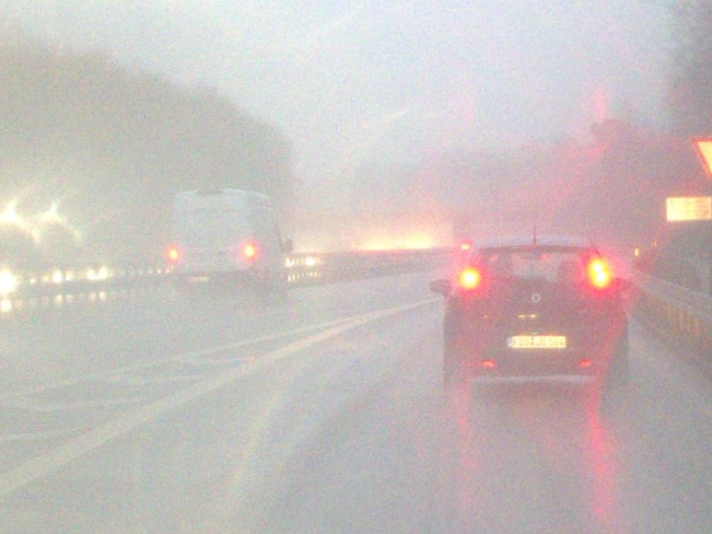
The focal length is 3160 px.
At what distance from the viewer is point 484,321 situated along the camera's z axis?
1066 inches

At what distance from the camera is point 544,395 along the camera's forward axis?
88.7 ft

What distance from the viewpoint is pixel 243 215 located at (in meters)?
73.1

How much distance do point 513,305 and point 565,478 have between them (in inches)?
61.0

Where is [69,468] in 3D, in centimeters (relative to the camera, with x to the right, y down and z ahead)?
(-184, 128, 2042)

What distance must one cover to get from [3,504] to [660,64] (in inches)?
1225

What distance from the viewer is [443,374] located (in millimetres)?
27001

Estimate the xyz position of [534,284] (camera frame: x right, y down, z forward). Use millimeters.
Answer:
(1530, 148, 26970)

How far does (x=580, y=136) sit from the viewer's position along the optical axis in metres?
47.8

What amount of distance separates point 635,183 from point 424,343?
21328 mm

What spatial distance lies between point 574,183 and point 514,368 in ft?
70.1

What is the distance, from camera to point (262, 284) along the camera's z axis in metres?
72.9

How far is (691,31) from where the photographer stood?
47.8 meters

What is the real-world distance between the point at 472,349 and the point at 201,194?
46379 mm

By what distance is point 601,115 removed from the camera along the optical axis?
4809cm

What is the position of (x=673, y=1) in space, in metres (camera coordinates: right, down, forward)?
(4.83, -4.02, 47.89)

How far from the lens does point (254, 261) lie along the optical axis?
73.0m

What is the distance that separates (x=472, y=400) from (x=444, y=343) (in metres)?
0.54
